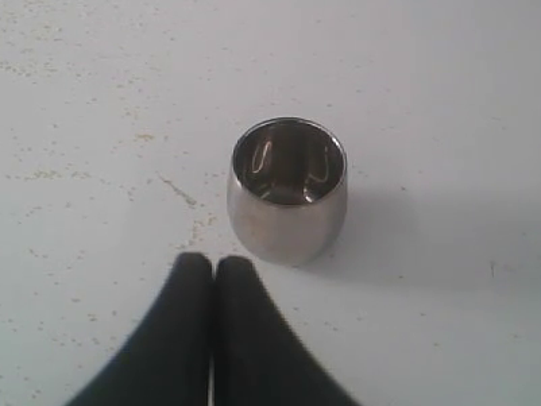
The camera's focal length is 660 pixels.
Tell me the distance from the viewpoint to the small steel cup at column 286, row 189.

Roughly 18.2 in.

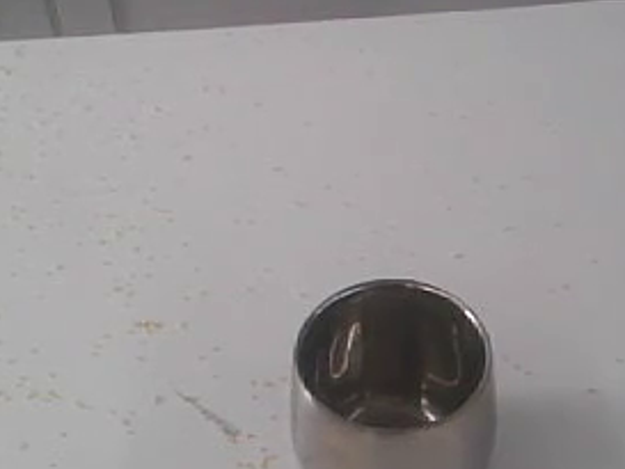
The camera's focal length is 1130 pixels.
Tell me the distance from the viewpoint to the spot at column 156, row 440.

Roughly 18.6 in.

